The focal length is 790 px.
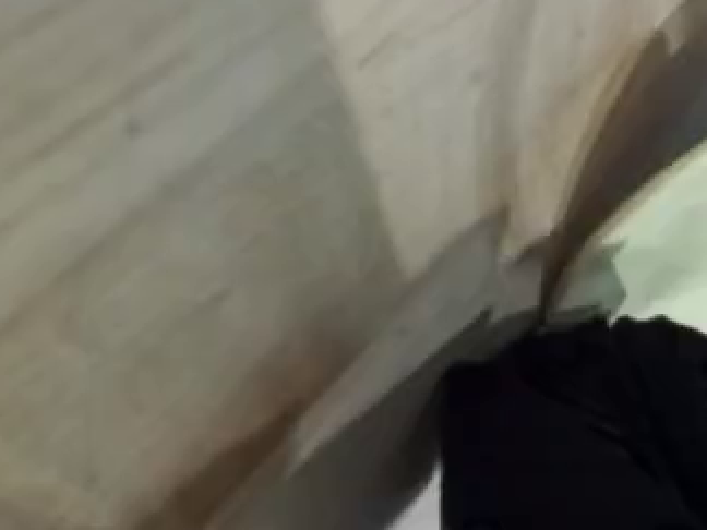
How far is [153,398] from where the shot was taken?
86mm

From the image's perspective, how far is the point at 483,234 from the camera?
0.14 metres

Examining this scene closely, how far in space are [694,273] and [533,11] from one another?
0.12 metres

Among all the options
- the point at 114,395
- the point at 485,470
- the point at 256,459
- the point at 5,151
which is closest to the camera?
the point at 5,151

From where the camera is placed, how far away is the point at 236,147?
7.9 cm

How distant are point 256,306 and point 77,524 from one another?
0.097 feet

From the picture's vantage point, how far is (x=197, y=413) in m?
0.09

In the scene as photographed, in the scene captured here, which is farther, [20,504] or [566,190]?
[566,190]

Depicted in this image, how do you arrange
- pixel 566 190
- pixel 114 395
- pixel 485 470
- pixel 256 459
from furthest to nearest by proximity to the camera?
pixel 566 190 > pixel 485 470 > pixel 256 459 > pixel 114 395

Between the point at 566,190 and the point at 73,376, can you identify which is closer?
the point at 73,376

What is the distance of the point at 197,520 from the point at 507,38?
7.9cm

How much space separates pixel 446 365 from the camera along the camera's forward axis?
0.14 meters

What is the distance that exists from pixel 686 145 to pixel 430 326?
146 mm

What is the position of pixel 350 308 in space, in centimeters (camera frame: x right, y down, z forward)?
(0.0, 0.6, 11.2)

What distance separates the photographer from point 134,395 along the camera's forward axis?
84 millimetres

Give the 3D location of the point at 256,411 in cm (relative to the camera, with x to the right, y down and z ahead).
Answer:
(-1.2, 1.9, 10.4)

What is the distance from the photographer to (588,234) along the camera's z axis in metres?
0.20

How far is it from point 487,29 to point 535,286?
80 millimetres

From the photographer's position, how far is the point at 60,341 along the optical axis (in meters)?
0.07

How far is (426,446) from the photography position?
166 millimetres

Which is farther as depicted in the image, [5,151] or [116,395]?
[116,395]

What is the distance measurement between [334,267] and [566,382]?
78 millimetres

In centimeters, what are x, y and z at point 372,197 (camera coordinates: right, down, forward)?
(0.3, -0.9, 10.4)
